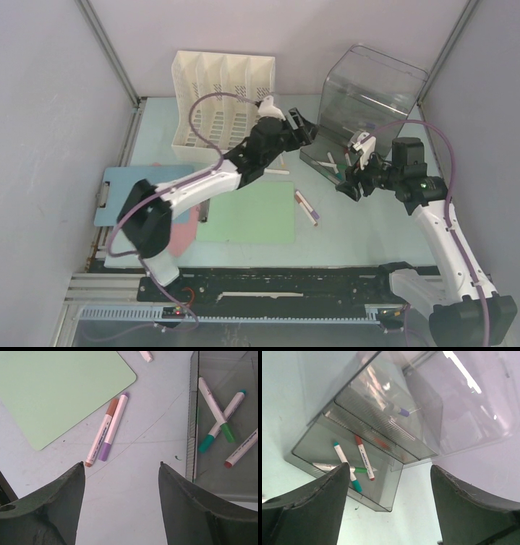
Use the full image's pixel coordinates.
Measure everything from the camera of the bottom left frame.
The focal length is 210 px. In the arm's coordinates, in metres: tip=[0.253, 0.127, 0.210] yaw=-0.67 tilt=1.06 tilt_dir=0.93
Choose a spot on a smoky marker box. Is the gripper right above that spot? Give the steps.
Smoky marker box: pixel (256, 472)
Going straight down, the gripper lands at: (128, 473)
Offset right in the picture ~ 0.205 m
Offset up in the picture ~ 0.002 m
Picture right, in the arm's axes = (cos(yaw), sin(yaw)) = (cos(-0.67), sin(-0.67)) = (0.784, -0.621)
Picture up, in the arm's axes = (-sin(yaw), cos(yaw)) = (0.621, 0.784)
Move = offset right * picture right + offset up * picture up = 0.205 * (0.784, -0.621) + 0.002 * (0.621, 0.784) = (0.162, -0.126) m
Target = tip + move = (0.253, 0.127) + (0.162, -0.126) = (0.415, 0.001) m
Length of the move = sqrt(0.162**2 + (-0.126)**2) = 0.205 m
Lined up (within 0.02 m)? 0.205 >= 0.02, so no
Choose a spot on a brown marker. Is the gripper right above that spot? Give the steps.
Brown marker: pixel (101, 431)
Going straight down, the gripper lands at: (128, 473)
Offset right in the picture ~ -0.045 m
Offset up in the picture ~ 0.069 m
Picture right, in the arm's axes = (cos(yaw), sin(yaw)) = (cos(-0.67), sin(-0.67)) = (0.784, -0.621)
Picture up, in the arm's axes = (-sin(yaw), cos(yaw)) = (0.621, 0.784)
Move = offset right * picture right + offset up * picture up = -0.045 * (0.784, -0.621) + 0.069 * (0.621, 0.784) = (0.008, 0.082) m
Target = tip + move = (0.253, 0.127) + (0.008, 0.082) = (0.261, 0.209) m
Length of the move = sqrt(0.008**2 + 0.082**2) = 0.082 m
Lined up (within 0.02 m)? 0.082 >= 0.02, so no
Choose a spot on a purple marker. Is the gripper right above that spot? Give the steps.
Purple marker: pixel (113, 426)
Going straight down, the gripper lands at: (128, 473)
Offset right in the picture ~ -0.024 m
Offset up in the picture ~ 0.078 m
Picture right, in the arm's axes = (cos(yaw), sin(yaw)) = (cos(-0.67), sin(-0.67)) = (0.784, -0.621)
Picture up, in the arm's axes = (-sin(yaw), cos(yaw)) = (0.621, 0.784)
Move = offset right * picture right + offset up * picture up = -0.024 * (0.784, -0.621) + 0.078 * (0.621, 0.784) = (0.030, 0.076) m
Target = tip + move = (0.253, 0.127) + (0.030, 0.076) = (0.283, 0.203) m
Length of the move = sqrt(0.030**2 + 0.076**2) = 0.082 m
Lined up (within 0.02 m)? 0.082 >= 0.02, so no
